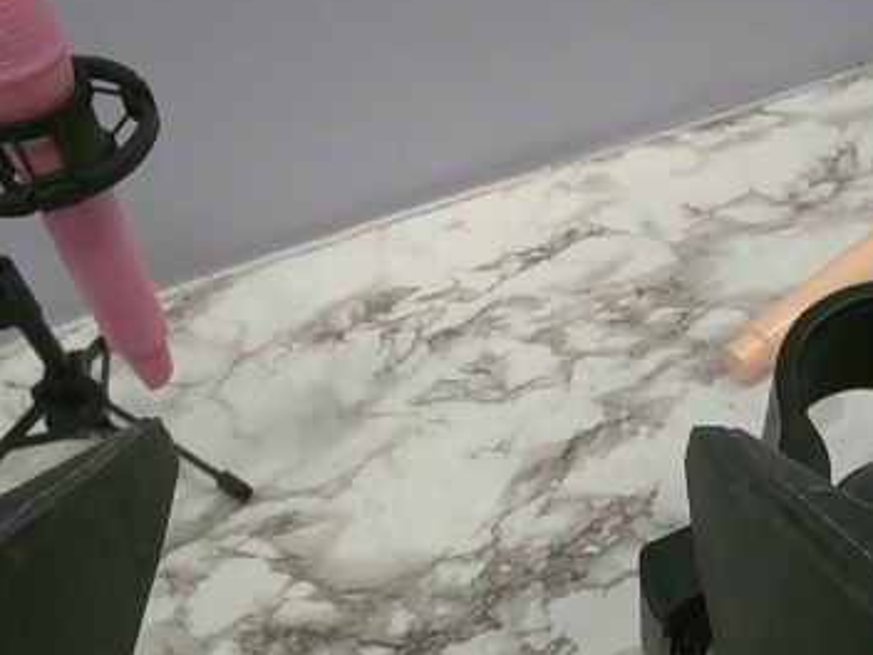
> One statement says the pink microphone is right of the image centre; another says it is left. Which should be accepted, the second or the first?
The second.
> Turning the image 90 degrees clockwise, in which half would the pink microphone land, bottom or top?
Top.
